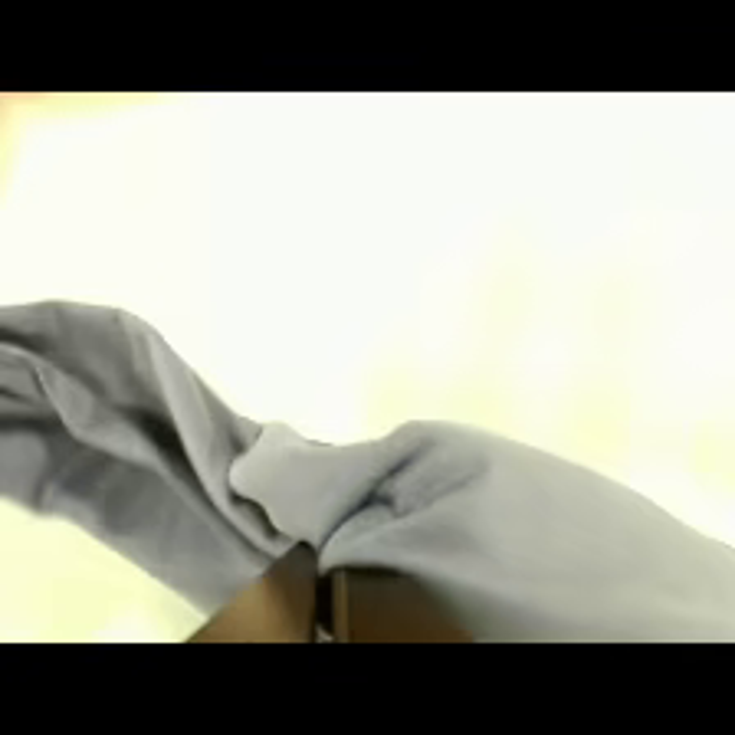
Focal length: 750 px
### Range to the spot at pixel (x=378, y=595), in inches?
about 6.0 in

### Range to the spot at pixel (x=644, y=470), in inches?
about 17.2 in

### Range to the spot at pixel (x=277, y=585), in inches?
about 6.2 in

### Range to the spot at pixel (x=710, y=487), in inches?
about 16.6 in

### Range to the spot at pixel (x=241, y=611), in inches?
about 5.7 in

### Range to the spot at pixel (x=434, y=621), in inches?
about 5.5 in

